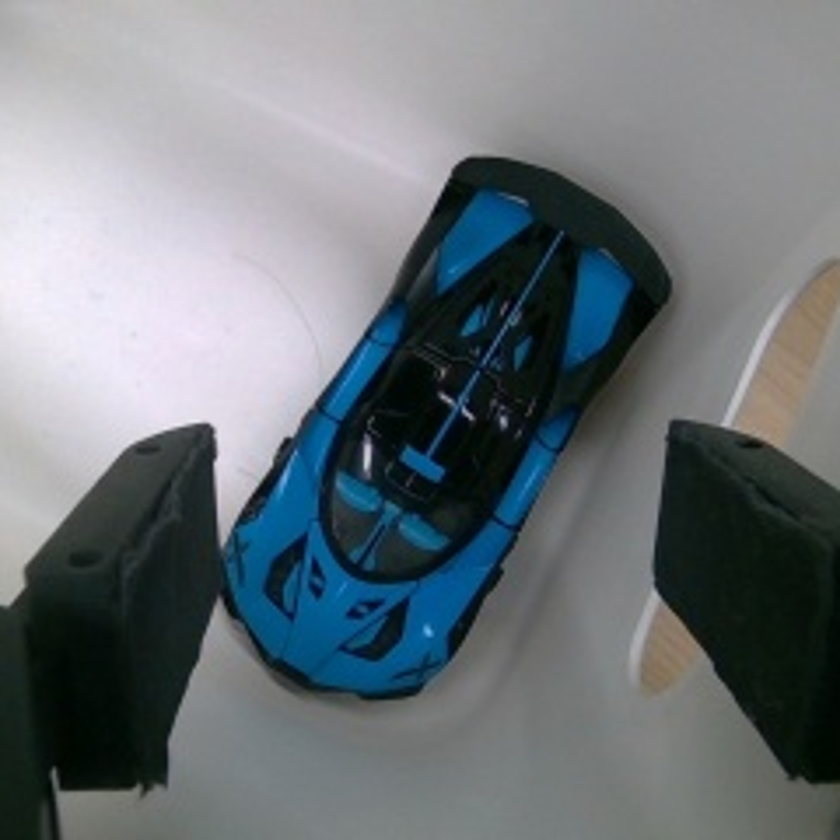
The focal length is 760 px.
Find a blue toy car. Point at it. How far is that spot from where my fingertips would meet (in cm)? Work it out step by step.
Where the fingertips would meet: at (433, 464), depth: about 11.2 cm
Blue toy car: at (393, 498), depth: about 19.7 cm
Forward = object depth - fingertip depth = 19.7 - 11.2 = 8.5 cm
Right of the fingertips: about -0.4 cm
Down from the fingertips: about 1.4 cm
Straight-line distance = sqrt(forward^2 + right^2 + down^2) = sqrt(8.5^2 + (-0.4)^2 + 1.4^2) = 8.6 cm
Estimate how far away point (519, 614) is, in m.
0.217
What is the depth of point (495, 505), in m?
0.199
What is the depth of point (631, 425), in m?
0.215
